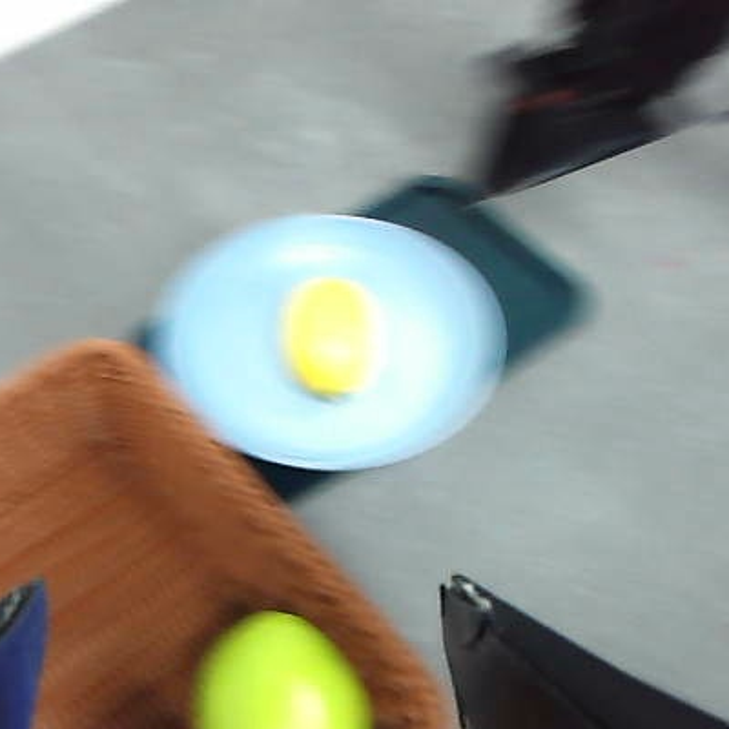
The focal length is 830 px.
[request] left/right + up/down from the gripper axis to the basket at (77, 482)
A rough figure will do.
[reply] 4 inches left, 5 inches down.
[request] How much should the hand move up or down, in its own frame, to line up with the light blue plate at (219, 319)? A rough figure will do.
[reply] 2 inches down.
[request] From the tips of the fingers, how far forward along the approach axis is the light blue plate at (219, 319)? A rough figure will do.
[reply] 17 inches.
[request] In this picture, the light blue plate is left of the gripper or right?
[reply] Left.
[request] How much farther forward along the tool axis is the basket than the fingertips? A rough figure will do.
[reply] 13 inches.
